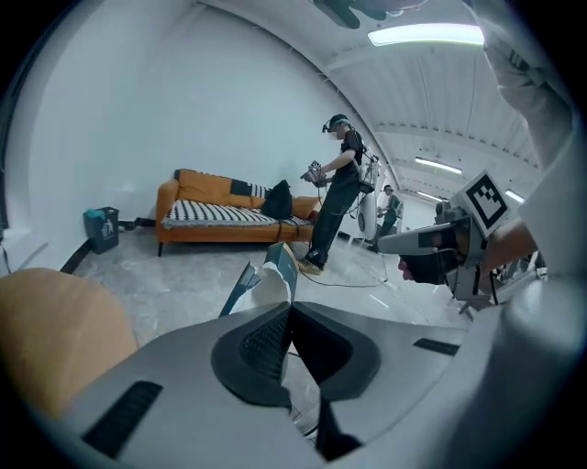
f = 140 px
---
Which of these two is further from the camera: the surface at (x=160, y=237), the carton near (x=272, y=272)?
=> the surface at (x=160, y=237)
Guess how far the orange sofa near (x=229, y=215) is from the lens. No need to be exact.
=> 1.0 m
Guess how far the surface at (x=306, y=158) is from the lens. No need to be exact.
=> 2.0 m
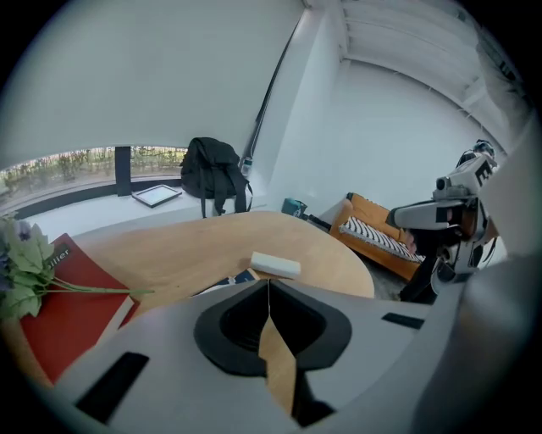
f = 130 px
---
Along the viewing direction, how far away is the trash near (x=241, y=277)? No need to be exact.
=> 0.2 m
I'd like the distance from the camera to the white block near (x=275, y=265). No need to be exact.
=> 0.2 m
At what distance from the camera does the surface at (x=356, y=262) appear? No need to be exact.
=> 0.4 m
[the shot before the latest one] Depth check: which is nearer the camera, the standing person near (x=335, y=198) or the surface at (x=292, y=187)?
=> the standing person near (x=335, y=198)
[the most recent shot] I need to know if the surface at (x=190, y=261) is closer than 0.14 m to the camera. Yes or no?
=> no
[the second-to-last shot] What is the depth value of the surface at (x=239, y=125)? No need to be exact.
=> 1.2 m
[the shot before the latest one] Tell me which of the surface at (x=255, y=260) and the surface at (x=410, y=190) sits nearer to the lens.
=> the surface at (x=255, y=260)
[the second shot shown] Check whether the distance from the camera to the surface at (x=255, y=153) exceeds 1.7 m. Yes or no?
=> no
